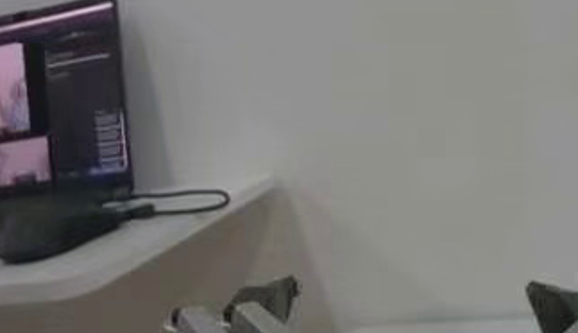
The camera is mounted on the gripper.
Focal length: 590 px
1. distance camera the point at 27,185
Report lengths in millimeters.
Roughly 866mm
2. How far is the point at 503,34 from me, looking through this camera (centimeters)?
Roughly 62.0cm
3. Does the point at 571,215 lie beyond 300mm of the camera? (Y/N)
Y
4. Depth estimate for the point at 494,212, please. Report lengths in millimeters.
Roughly 656mm
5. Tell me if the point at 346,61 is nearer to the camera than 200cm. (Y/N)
Y
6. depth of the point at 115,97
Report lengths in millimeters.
Roughly 806mm
